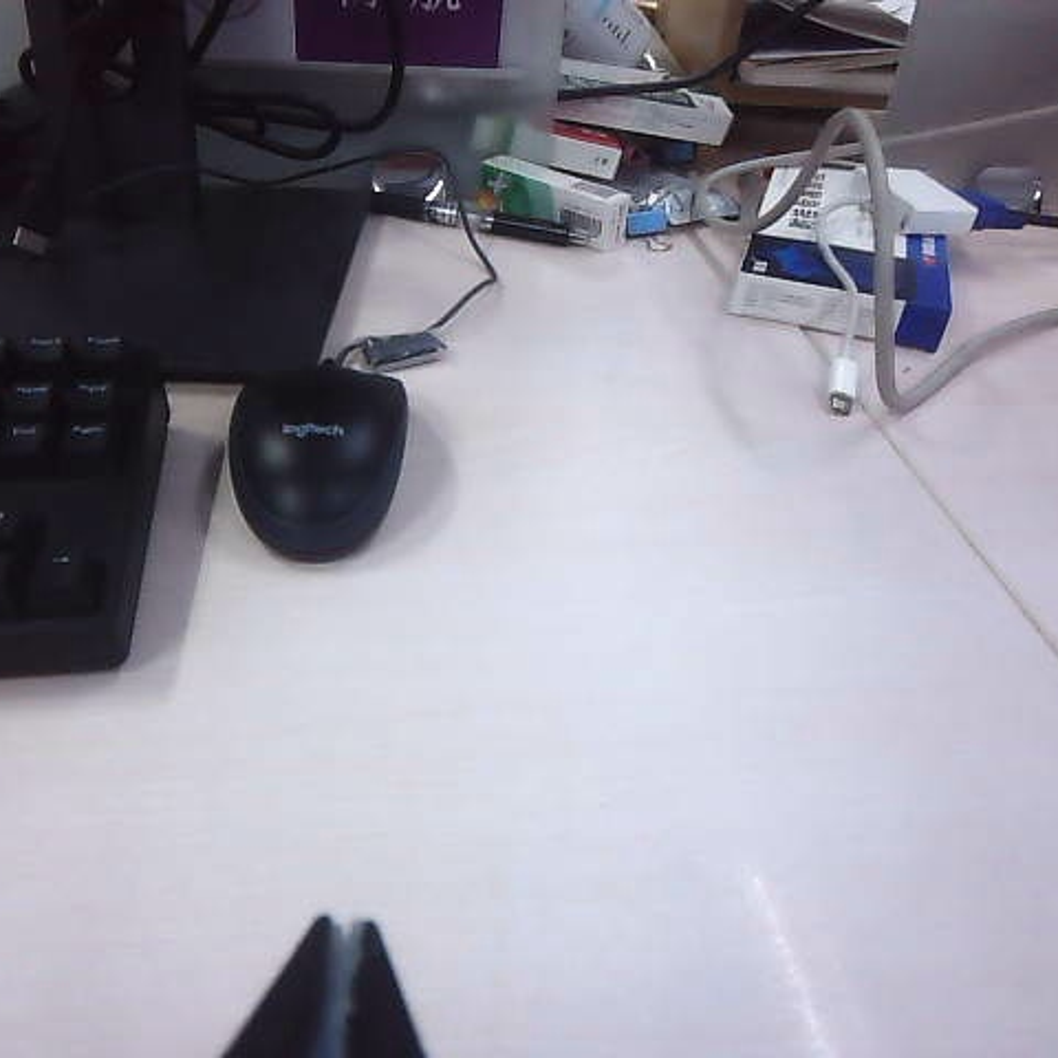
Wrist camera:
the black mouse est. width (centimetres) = 6
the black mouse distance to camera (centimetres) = 33
